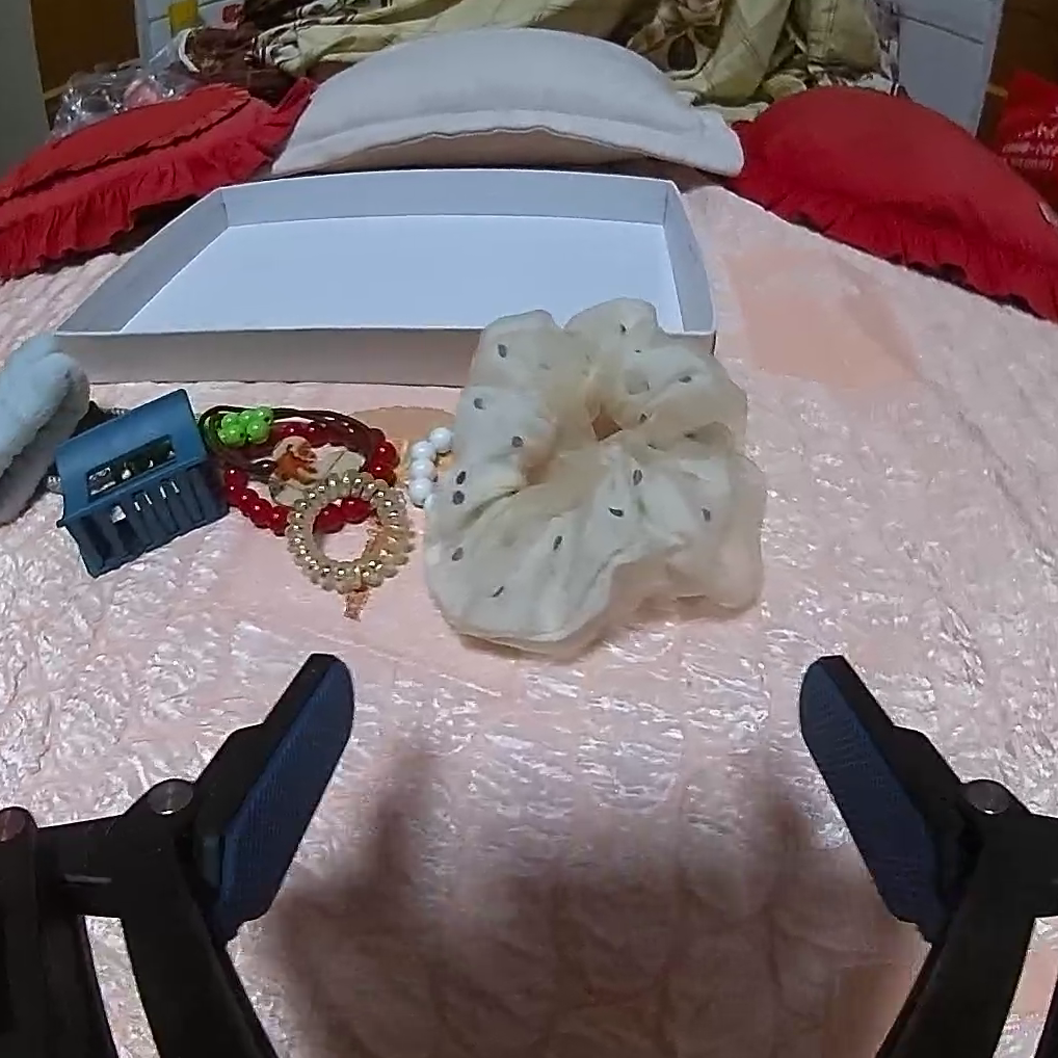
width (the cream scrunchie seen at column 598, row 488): 10 cm
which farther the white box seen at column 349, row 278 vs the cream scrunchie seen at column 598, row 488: the white box
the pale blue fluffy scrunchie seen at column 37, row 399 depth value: 19 cm
